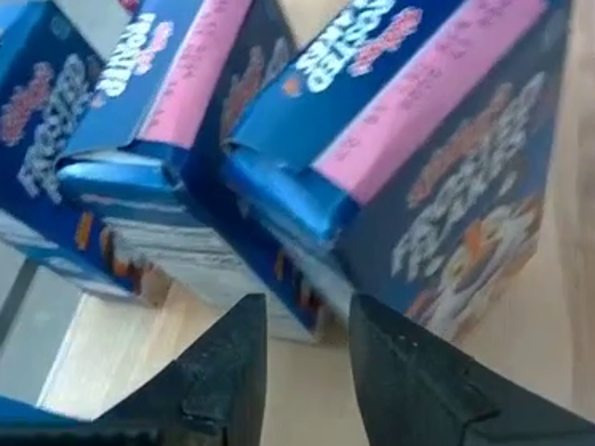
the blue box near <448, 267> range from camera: 5.7 inches
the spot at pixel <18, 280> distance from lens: 59.9 inches
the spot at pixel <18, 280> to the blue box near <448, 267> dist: 64.9 inches
